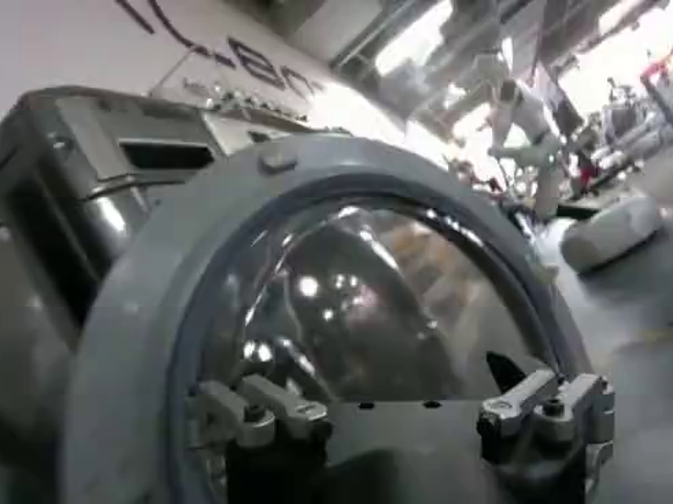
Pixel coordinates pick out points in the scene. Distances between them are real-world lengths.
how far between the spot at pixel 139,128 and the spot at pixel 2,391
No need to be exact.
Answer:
336 millimetres
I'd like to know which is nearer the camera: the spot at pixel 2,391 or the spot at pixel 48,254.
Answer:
the spot at pixel 2,391
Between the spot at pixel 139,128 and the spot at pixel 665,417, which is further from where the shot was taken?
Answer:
the spot at pixel 665,417
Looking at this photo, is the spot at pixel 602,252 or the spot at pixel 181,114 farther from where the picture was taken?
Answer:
the spot at pixel 602,252
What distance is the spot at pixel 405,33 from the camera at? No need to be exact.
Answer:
5894 millimetres
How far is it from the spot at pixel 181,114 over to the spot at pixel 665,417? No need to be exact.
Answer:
1300 millimetres
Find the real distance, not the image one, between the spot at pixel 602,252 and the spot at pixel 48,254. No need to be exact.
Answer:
2940 millimetres
